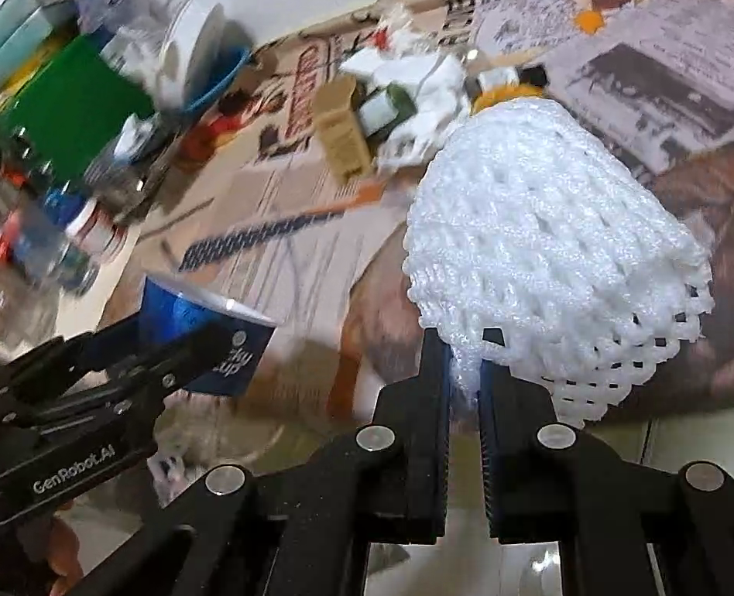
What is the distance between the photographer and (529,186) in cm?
10.8

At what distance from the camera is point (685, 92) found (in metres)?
0.306

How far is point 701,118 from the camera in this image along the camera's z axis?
28.5cm

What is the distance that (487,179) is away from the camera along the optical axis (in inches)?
4.47

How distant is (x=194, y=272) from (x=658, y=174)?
429mm

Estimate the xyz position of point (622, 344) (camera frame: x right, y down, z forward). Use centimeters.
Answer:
(6.1, 1.3, 10.3)

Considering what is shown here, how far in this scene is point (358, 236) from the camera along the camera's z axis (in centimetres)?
38.5

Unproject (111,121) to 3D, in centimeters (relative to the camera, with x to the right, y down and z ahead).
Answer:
(-40.3, -24.5, 61.7)

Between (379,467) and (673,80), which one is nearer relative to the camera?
(379,467)

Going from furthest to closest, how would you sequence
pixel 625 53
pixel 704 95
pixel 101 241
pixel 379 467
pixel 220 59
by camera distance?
pixel 220 59, pixel 101 241, pixel 625 53, pixel 704 95, pixel 379 467

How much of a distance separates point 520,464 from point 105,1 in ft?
2.474

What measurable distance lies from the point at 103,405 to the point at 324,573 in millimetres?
128

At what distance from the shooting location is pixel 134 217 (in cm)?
60.8

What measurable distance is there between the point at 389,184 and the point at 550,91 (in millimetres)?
172

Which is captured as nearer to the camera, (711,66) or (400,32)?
(711,66)

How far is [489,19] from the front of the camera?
1.656ft

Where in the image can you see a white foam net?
(545, 242)

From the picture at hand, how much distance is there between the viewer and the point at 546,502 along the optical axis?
6.9cm
